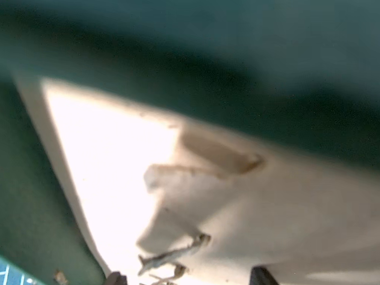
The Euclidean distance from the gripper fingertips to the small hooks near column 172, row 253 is 1.0 centimetres.
